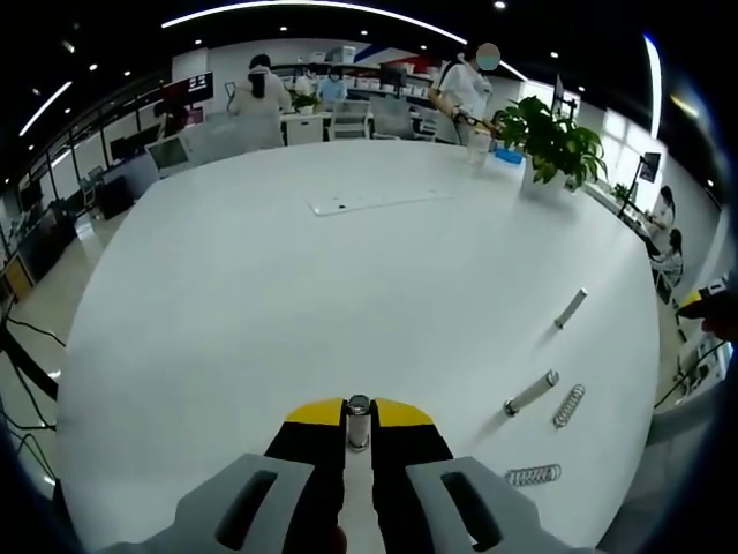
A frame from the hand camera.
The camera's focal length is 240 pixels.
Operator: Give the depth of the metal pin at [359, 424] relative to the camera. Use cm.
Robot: 11.6
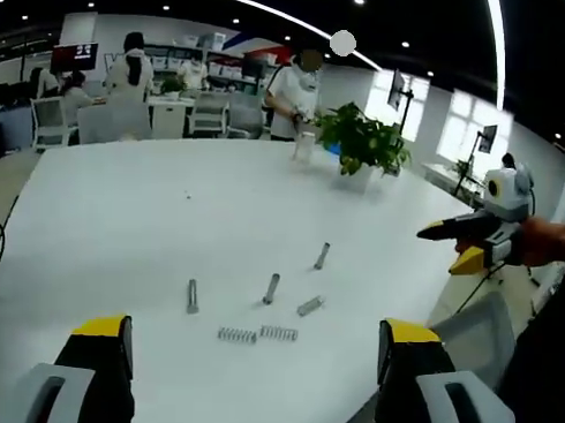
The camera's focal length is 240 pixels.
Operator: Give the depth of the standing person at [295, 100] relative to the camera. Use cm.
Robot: 166.0
